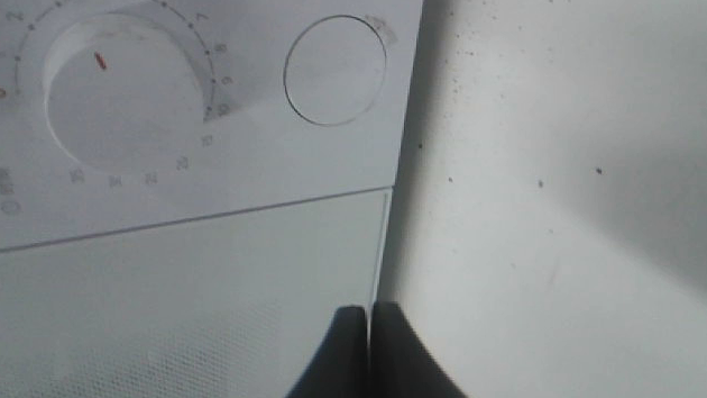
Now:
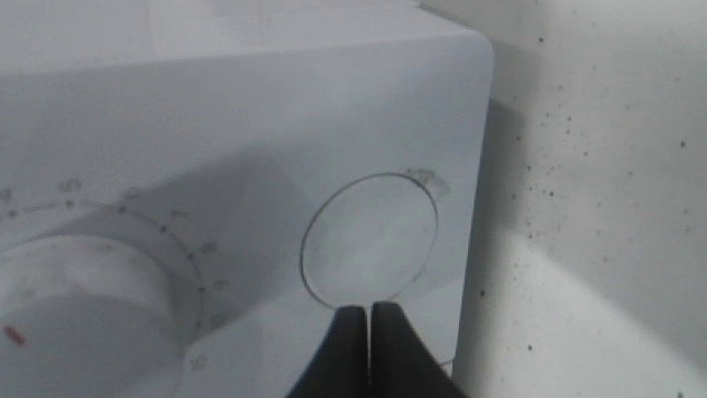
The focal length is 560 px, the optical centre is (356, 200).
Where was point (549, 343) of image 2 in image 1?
[462, 168]
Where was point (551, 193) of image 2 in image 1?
[471, 53]
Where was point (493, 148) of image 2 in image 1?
[435, 28]
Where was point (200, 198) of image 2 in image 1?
[217, 6]
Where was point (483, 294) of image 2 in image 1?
[420, 146]
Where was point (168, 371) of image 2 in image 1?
[191, 121]
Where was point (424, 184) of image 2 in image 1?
[378, 31]
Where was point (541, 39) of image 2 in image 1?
out of view
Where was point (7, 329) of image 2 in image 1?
[95, 55]
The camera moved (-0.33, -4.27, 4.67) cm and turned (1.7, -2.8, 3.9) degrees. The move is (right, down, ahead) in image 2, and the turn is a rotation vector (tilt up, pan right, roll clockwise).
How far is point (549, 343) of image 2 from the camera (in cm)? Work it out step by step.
Match in image 1: (462, 168)
Lens distortion: small
Corrected for the turn = (462, 168) rotated by (-1.7, 2.8, -3.9) degrees = (489, 176)
Parallax in y = 176 − 343 = -167 px
Pixels from centre = 176 − 200 = -24 px
Depth = (focal length × move down − pixels from centre × move ahead) / parallax = (560 × (-4.27) − (-24) × 4.67) / (-167) = (-2391.2 − (-112.08)) / (-167) = -2279.12 / (-167) = 13.6 cm
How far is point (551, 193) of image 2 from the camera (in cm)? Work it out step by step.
Match in image 1: (471, 53)
Lens distortion: small
Corrected for the turn = (471, 53) rotated by (-1.7, 2.8, -3.9) degrees = (489, 61)
Parallax in y = 61 − 193 = -132 px
Pixels from centre = 61 − 200 = -139 px
Depth = (focal length × move down − pixels from centre × move ahead) / parallax = (560 × (-4.27) − (-139) × 4.67) / (-132) = (-2391.2 − (-649.13)) / (-132) = -1742.07 / (-132) = 13.2 cm
